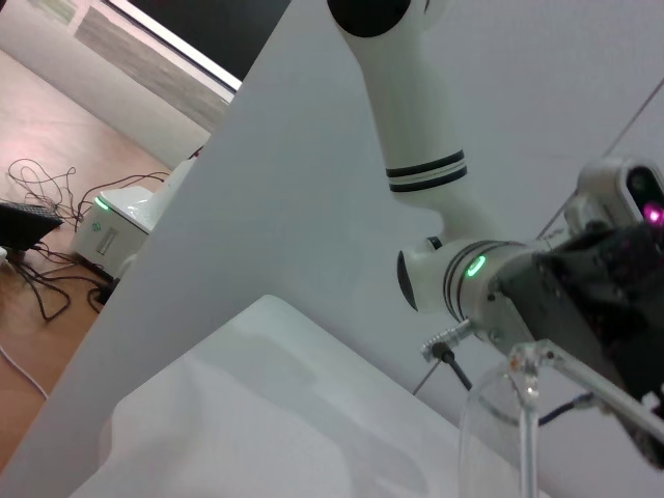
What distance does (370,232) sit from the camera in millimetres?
750

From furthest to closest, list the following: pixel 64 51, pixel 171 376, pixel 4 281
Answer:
pixel 64 51
pixel 4 281
pixel 171 376

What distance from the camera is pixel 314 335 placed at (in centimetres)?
74.6

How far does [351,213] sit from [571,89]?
0.279 metres

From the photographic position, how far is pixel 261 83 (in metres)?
0.735

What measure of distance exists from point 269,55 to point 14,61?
114.93 inches

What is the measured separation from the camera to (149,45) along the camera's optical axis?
387.4 cm

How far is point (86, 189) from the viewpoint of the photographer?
244.9 cm

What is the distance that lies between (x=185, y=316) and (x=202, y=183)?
0.582 feet

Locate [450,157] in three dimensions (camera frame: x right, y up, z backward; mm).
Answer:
(81, 68, -457)

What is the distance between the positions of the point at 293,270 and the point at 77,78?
3.014 metres

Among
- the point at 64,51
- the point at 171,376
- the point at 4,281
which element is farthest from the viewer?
the point at 64,51

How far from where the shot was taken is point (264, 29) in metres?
3.664

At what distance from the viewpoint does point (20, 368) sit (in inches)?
60.32

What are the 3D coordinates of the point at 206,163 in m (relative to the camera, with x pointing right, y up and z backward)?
(-0.161, 0.107, -0.768)

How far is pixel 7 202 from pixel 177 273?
1335 millimetres

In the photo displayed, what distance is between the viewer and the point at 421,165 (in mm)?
453

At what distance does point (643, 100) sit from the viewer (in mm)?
688

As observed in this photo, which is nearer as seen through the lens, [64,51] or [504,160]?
[504,160]

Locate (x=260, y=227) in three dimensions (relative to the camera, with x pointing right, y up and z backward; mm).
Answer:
(-96, 29, -772)

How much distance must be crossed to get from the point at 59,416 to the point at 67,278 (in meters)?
1.177

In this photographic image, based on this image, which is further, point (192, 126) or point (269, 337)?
point (192, 126)
